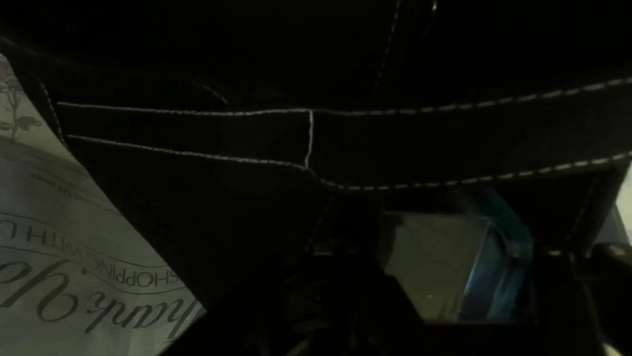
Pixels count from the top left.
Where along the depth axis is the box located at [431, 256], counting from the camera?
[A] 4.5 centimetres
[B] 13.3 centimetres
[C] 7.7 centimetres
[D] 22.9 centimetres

B

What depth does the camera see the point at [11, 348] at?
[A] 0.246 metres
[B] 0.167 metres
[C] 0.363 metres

A

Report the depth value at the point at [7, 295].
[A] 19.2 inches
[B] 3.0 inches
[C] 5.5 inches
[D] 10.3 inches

D

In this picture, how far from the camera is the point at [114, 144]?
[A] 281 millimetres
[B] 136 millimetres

A

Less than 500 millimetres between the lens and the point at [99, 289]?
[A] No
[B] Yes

B

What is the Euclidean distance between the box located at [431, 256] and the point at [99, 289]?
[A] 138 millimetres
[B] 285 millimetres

B

